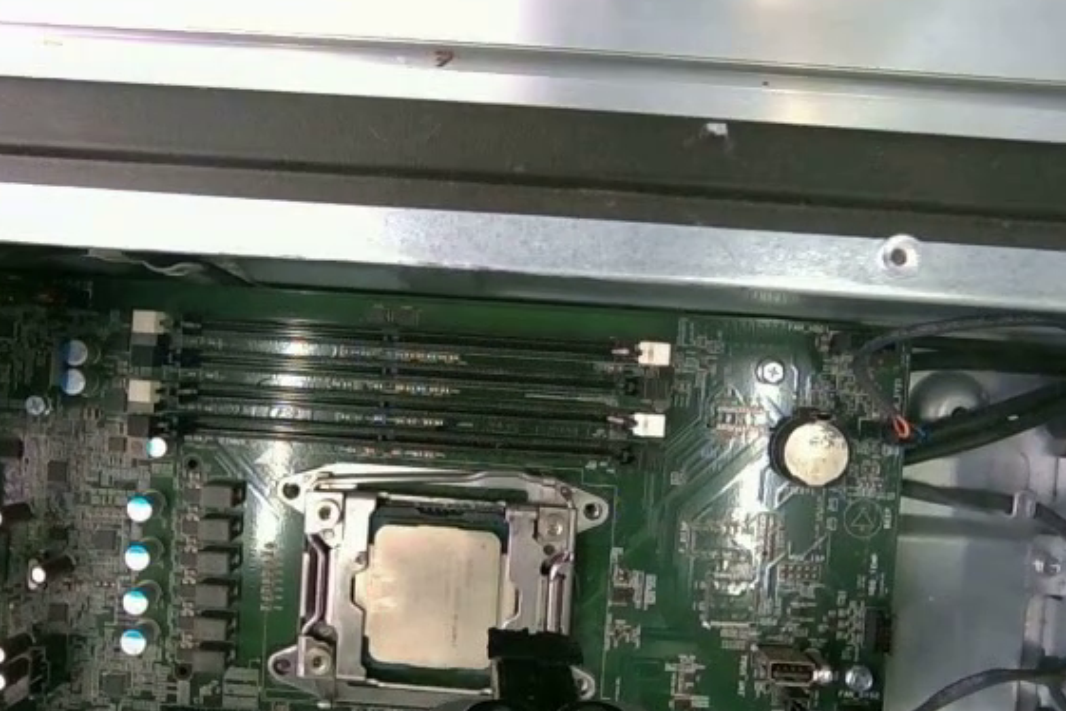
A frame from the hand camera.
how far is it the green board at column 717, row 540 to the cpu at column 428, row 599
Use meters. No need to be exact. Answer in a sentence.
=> The 3D distance between the green board at column 717, row 540 and the cpu at column 428, row 599 comes to 0.09 meters.
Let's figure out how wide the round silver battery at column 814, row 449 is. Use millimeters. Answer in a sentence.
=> To fit around the round silver battery at column 814, row 449, the fingers should spread 24 millimeters.
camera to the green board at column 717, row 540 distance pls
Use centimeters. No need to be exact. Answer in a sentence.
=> Along the camera's viewing axis, the green board at column 717, row 540 is 24 centimeters out.
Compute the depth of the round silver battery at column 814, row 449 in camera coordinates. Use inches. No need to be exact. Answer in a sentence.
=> Looking through the camera, the round silver battery at column 814, row 449 is about 9 inches away.
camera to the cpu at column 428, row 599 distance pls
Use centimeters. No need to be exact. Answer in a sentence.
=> The depth of the cpu at column 428, row 599 is 23 centimeters.
